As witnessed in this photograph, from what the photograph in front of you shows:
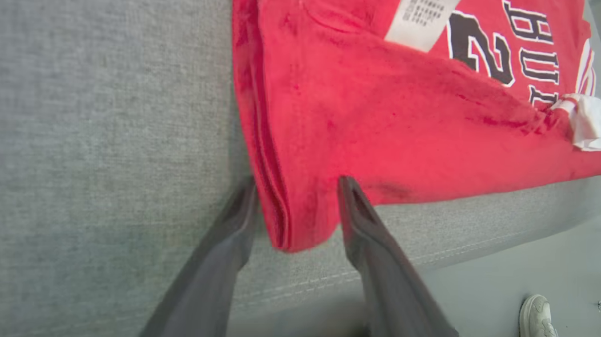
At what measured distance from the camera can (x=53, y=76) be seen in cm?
7.8

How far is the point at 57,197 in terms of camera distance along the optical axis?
7.9cm

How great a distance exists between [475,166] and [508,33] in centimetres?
10.2

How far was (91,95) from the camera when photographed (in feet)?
0.27

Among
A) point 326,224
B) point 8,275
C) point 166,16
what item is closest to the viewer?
point 8,275

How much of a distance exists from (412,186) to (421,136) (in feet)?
0.09

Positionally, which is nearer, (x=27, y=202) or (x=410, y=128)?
(x=27, y=202)

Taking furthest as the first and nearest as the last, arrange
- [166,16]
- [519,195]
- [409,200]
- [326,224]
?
[519,195]
[409,200]
[326,224]
[166,16]

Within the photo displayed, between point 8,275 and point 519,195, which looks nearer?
point 8,275

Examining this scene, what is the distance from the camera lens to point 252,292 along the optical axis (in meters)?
0.12

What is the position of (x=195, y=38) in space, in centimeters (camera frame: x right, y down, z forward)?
(-3.8, -4.7, 9.9)

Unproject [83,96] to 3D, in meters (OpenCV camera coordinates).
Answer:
(-0.067, -0.023, 0.082)

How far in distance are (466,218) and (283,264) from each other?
13.5cm

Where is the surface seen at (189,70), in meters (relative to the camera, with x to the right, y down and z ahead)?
(-0.039, -0.035, 0.098)

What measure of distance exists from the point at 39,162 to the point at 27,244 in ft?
0.08

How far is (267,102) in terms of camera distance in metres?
0.10

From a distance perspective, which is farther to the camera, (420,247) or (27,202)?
(420,247)

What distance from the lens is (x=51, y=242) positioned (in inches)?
3.11

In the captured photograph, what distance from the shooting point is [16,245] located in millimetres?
75

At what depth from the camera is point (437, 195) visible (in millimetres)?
168

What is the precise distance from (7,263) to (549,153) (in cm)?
31.9

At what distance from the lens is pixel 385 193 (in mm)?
152

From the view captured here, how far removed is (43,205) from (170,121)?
0.04m
